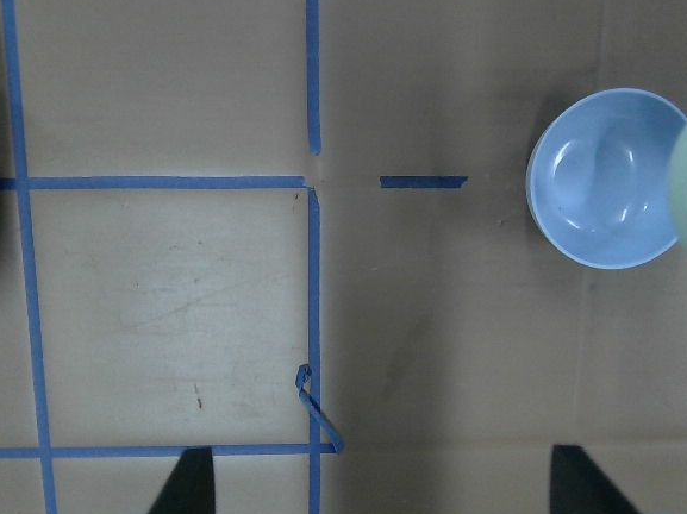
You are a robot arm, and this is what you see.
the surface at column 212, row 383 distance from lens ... 478 mm.
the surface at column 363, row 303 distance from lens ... 470 mm.
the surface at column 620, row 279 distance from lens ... 481 mm.
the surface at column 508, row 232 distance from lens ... 465 mm.
